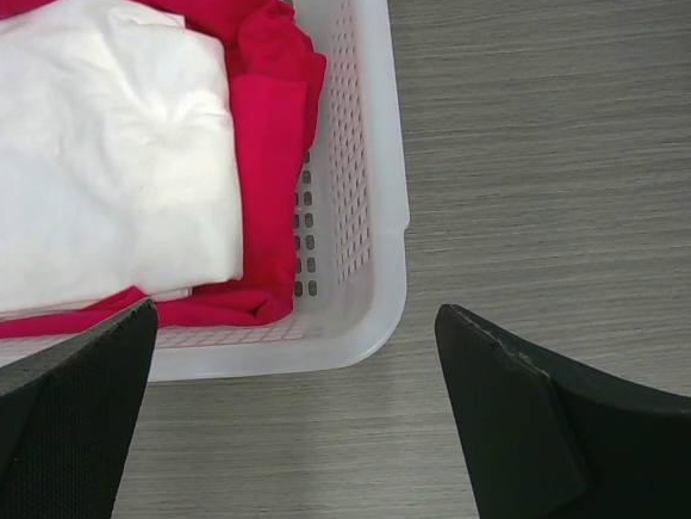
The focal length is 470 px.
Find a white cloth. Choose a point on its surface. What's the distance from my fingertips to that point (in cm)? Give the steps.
Where the fingertips would meet: pixel (300, 313), depth ≈ 14.9 cm
White cloth: pixel (83, 121), depth ≈ 28.1 cm
Forward = object depth - fingertip depth = 28.1 - 14.9 = 13.2 cm
Right of the fingertips ≈ -13.4 cm
Down from the fingertips ≈ -9.9 cm
Distance = sqrt(forward^2 + right^2 + down^2) = sqrt(13.2^2 + (-13.4)^2 + (-9.9)^2) = 21.3 cm
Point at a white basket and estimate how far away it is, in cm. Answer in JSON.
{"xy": [350, 220], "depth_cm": 26.0}
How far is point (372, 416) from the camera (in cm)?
29.4
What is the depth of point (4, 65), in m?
0.29
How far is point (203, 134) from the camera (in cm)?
27.8
